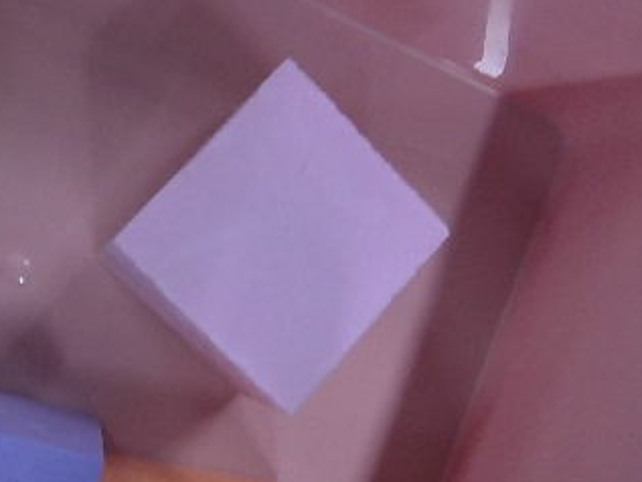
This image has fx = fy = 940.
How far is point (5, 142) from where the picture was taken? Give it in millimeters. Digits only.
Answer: 285
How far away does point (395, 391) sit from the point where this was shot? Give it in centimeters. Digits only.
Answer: 31.7
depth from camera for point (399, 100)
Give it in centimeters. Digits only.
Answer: 32.1
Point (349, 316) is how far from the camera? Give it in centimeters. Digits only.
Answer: 24.7
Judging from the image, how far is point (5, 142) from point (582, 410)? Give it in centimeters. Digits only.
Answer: 18.9
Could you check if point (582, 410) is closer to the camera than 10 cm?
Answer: nope
